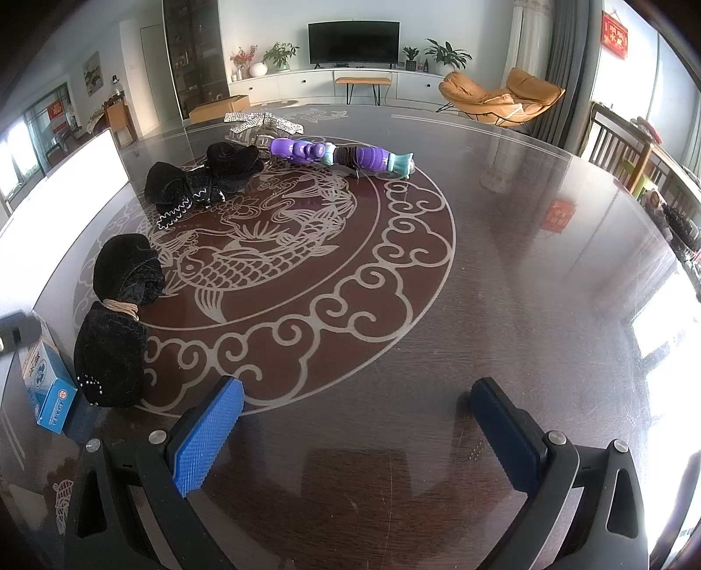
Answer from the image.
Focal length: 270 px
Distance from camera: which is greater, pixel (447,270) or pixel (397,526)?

pixel (447,270)

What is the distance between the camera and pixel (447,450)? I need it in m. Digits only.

0.098

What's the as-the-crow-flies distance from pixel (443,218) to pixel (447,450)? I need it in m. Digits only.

0.158

